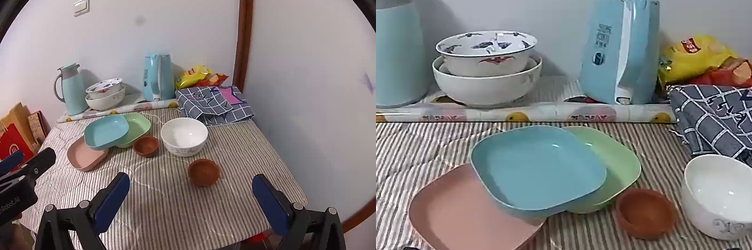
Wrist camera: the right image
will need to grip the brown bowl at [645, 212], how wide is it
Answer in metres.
0.072 m
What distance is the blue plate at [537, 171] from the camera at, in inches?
15.9 in
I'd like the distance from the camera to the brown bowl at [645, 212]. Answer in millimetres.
400 mm
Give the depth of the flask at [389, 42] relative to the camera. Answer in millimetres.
486 mm
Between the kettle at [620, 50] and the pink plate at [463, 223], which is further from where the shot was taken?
The kettle
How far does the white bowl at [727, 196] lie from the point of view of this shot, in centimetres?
41.5 cm
